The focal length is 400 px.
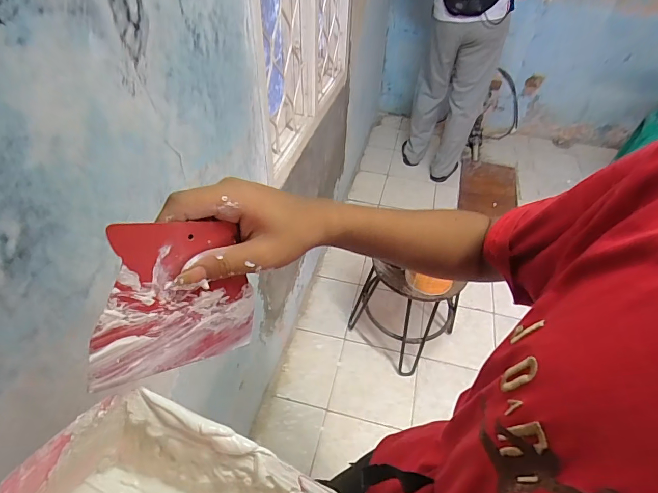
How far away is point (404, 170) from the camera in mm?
2508

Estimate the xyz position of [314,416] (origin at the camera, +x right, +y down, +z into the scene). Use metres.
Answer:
(-0.048, 0.587, 1.373)

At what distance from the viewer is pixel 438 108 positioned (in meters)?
2.352

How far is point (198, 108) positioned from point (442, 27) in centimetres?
181.5

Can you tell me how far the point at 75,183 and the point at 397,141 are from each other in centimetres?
252.1

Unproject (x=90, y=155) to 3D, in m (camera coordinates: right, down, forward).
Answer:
(-0.274, -0.104, 0.458)

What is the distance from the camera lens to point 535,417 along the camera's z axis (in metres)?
0.235

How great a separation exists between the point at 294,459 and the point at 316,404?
19.4cm

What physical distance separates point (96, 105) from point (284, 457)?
117.9cm

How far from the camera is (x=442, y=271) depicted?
0.445m

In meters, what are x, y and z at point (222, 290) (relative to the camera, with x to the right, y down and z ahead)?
(-0.082, 0.034, 0.308)

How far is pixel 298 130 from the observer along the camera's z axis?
1272 mm

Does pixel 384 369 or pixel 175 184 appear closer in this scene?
pixel 175 184

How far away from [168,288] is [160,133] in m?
0.378

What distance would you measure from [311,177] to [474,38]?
4.090 feet

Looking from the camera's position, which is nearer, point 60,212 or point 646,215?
point 646,215

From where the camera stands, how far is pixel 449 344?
5.216 feet

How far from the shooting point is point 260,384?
1441mm

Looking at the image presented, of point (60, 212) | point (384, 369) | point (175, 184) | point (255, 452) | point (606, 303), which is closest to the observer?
point (606, 303)

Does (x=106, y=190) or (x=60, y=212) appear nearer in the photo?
(x=60, y=212)

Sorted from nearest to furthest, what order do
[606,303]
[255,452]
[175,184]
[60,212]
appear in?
[606,303] < [255,452] < [60,212] < [175,184]

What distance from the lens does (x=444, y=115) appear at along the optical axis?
242.2cm

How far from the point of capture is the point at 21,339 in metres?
0.419
